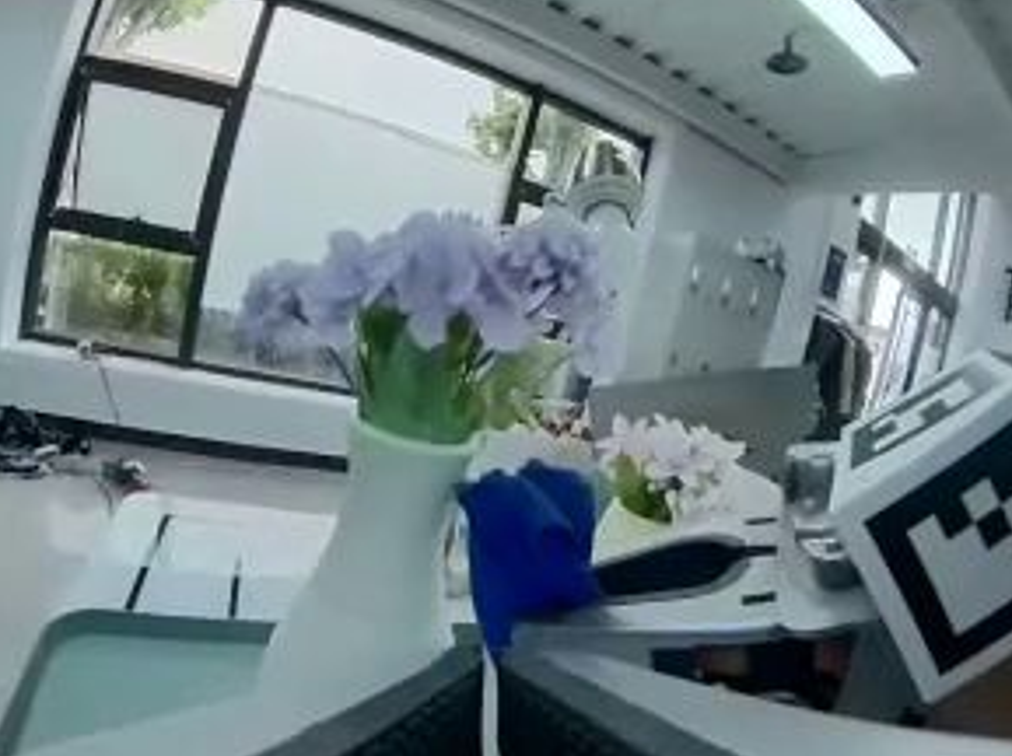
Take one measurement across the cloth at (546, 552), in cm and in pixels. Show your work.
Actual span ≈ 4.5 cm
Edges: (471, 562), (589, 547)
Span in the image = √((589 - 471)² + (562 - 547)²) = 119 px
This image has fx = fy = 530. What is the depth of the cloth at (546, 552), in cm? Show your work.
Depth = focal length · actual span / span in the image = 530 · 4.5 / 119 = 20.0 cm
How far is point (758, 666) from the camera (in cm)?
14.3
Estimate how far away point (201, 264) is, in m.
2.614
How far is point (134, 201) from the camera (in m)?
2.438
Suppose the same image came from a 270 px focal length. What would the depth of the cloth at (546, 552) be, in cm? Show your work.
Depth = focal length · actual span / span in the image = 270 · 4.5 / 119 = 10.2 cm
